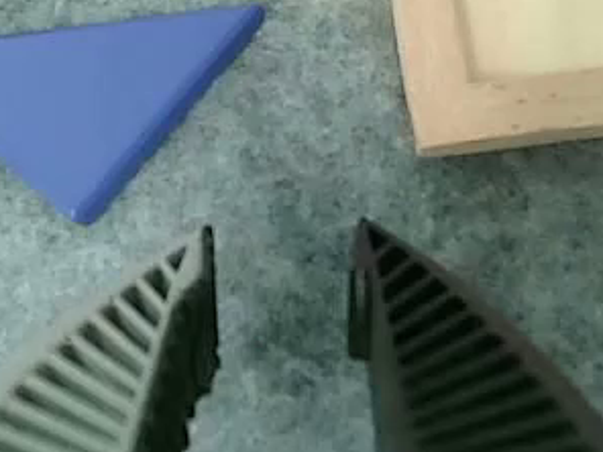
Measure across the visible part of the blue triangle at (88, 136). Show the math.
Physical size ≈ 3.2 cm
Opposite edges: (74, 26), (98, 214)
Size in the image = √((98 - 74)² + (214 - 26)²) = 190 px
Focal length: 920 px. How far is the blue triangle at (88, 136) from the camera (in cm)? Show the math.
Distance from the camera = focal length × physical size / size in the image = 920 × 3.2 / 190 = 15.5 cm
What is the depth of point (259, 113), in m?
0.161
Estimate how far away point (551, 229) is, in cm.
15.2
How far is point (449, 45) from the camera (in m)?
0.154
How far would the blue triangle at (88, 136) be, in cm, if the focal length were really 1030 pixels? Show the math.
Distance from the camera = focal length × physical size / size in the image = 1030 × 3.2 / 190 = 17.3 cm
